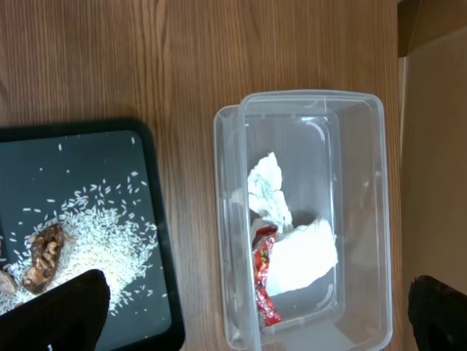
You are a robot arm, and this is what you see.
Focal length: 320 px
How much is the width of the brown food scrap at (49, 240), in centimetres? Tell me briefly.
Approximately 2.7 centimetres.
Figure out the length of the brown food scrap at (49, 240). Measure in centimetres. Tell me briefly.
Roughly 7.1 centimetres.
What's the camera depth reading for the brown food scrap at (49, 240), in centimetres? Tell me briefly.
Roughly 32.0 centimetres.
